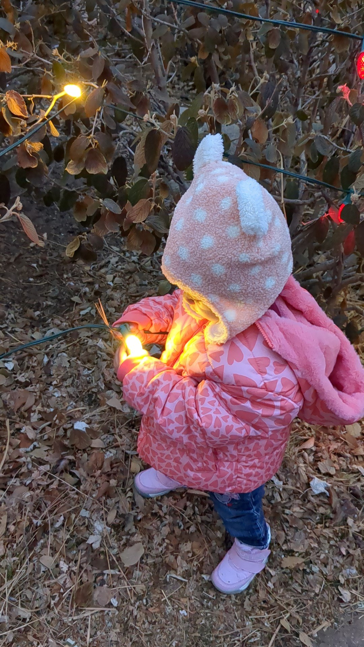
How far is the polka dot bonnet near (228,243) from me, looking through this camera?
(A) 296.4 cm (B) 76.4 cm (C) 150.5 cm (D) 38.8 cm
B

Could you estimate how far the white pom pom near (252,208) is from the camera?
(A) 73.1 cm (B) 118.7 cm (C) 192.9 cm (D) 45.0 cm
A

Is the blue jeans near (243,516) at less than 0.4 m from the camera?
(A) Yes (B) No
B

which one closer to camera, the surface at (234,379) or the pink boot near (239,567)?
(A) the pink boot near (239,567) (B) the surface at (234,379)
B

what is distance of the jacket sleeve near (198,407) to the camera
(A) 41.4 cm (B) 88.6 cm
B

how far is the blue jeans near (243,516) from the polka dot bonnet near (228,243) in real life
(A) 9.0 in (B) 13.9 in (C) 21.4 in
C

